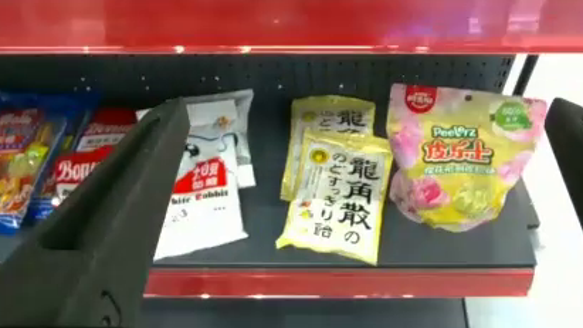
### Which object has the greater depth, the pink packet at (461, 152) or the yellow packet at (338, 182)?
the yellow packet

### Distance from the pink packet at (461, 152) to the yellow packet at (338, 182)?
17.6cm

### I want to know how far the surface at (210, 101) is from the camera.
70.5cm

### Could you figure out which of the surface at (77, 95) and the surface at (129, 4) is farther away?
the surface at (77, 95)

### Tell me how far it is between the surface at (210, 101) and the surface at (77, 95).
22.8cm

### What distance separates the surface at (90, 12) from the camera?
27.0cm

